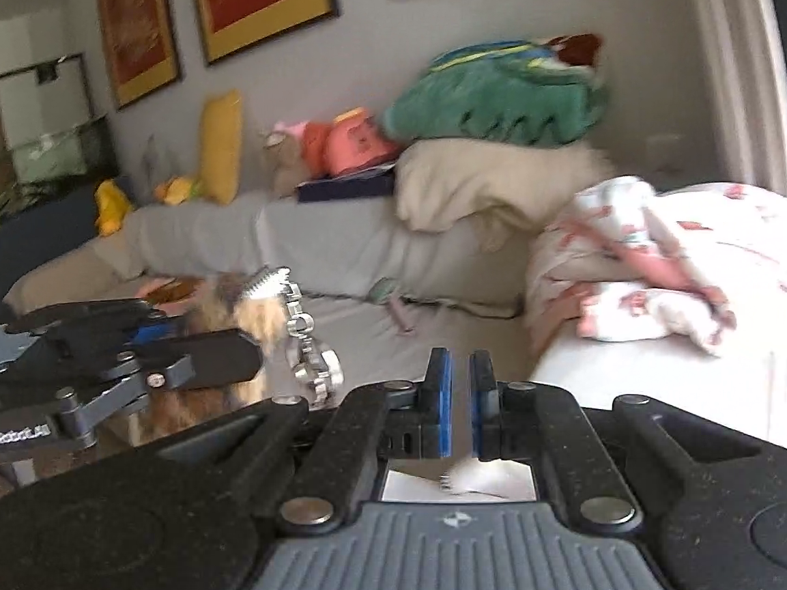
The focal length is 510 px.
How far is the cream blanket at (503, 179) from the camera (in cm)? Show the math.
Physical span ≈ 22.4 cm
Edges: (502, 244), (504, 144)
Apparent span = √((504 - 502)² + (244 - 144)²) = 100 px
Depth = focal length × physical span / apparent span = 510 × 22.4 / 100 = 114.2 cm
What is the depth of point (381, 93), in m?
1.459
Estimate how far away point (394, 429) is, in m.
0.089
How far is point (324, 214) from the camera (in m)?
1.399
